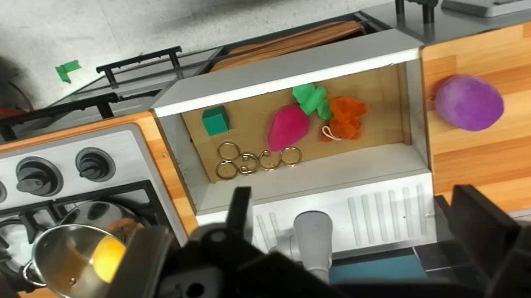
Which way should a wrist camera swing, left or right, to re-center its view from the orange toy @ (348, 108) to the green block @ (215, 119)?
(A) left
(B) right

A

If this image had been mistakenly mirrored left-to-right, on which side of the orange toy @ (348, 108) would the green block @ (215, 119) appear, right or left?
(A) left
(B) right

B

